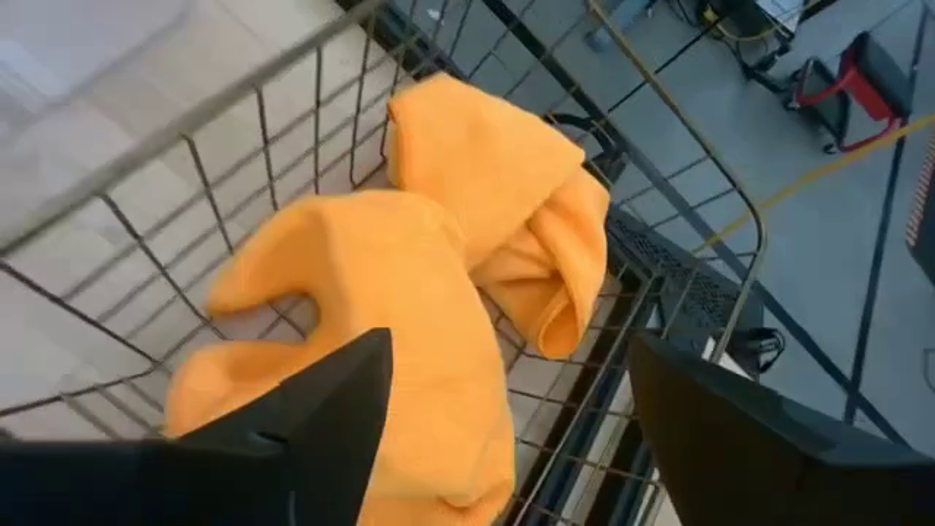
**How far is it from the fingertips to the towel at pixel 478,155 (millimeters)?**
154 millimeters.

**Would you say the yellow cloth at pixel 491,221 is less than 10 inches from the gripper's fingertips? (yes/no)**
Yes.

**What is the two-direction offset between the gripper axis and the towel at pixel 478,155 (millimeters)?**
Left 7 millimeters and up 23 millimeters.

